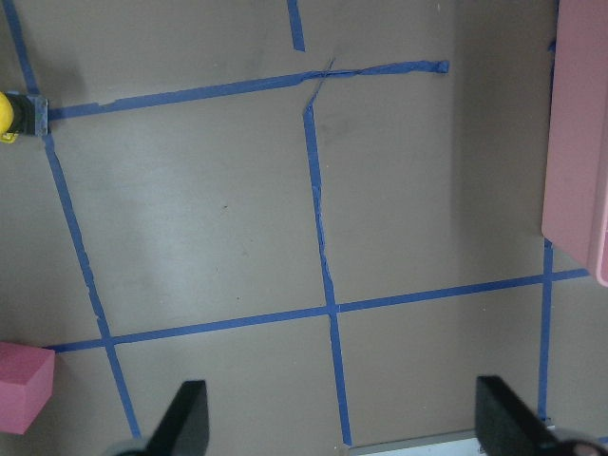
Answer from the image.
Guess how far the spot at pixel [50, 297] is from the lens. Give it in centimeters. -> 45.6 centimeters
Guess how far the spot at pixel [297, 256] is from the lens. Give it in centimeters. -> 45.4 centimeters
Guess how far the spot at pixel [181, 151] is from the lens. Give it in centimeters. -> 41.8 centimeters
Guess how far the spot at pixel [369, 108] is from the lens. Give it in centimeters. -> 41.4 centimeters
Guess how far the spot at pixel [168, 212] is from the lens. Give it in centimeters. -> 43.5 centimeters
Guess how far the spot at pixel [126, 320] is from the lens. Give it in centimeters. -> 46.7 centimeters
